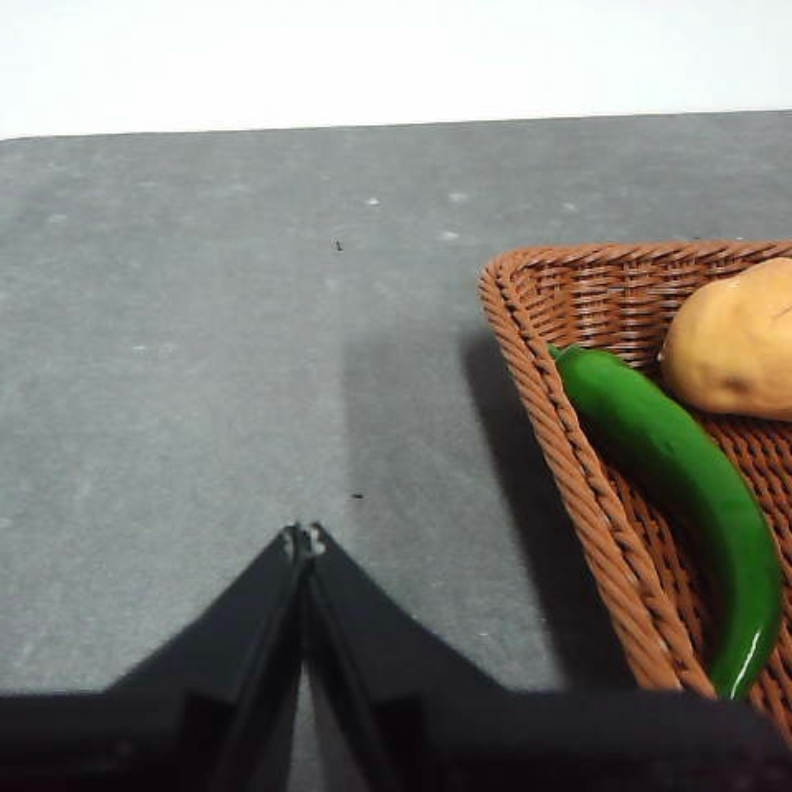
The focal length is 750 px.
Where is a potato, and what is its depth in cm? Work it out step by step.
Position in the image: (753, 339)
Edge pixels: (738, 274), (738, 413)
Size in pixels = 413 − 274 = 139 px
Physical size ≈ 5.5 cm
Depth = focal length × physical size ÷ size in pixels = 750 × 5.5 ÷ 139 = 29.7 cm
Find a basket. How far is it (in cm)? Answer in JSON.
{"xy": [588, 495], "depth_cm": 21.3}
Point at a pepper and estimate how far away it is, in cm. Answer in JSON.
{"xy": [680, 489], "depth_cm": 25.5}
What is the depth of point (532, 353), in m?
0.280
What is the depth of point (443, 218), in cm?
53.2
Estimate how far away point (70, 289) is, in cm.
45.9
